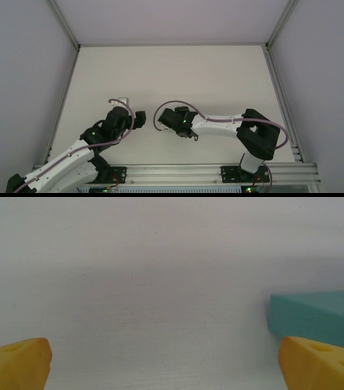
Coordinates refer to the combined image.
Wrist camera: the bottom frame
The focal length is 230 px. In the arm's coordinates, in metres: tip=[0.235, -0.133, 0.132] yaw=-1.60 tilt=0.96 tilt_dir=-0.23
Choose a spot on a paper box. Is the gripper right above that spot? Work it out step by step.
Paper box: pixel (306, 314)
Where the gripper would land: (122, 365)
Error right in the picture ~ 0.146 m
Error up in the picture ~ 0.039 m
Picture right, in the arm's axes = (cos(yaw), sin(yaw)) = (cos(-1.60), sin(-1.60)) = (-0.029, -1.000)
Picture up, in the arm's axes = (-sin(yaw), cos(yaw)) = (1.000, -0.029)
Move = error right * picture right + error up * picture up = 0.146 * (-0.029, -1.000) + 0.039 * (1.000, -0.029) = (0.035, -0.147) m
Target = tip + move = (0.235, -0.133) + (0.035, -0.147) = (0.270, -0.280) m
Distance to move = sqrt(0.035**2 + (-0.147)**2) = 0.151 m
Lined up (within 0.02 m)? 0.151 >= 0.02, so no
